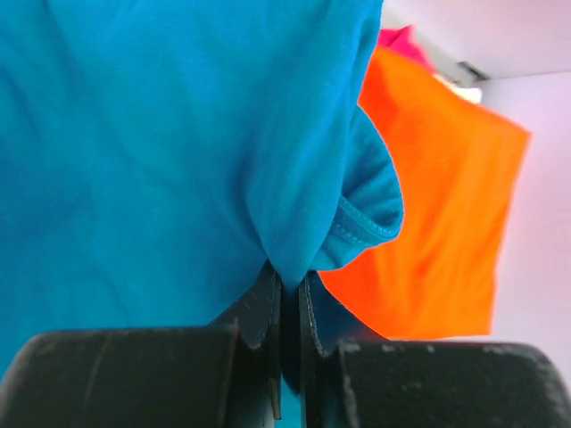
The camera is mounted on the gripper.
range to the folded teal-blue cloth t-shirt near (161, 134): 5.8 inches
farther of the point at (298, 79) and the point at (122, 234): the point at (122, 234)
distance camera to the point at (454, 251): 11.6 inches
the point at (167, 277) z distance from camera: 6.3 inches
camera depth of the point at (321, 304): 3.5 inches
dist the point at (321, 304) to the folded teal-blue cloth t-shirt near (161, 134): 4.1 inches
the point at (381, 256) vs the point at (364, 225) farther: the point at (381, 256)
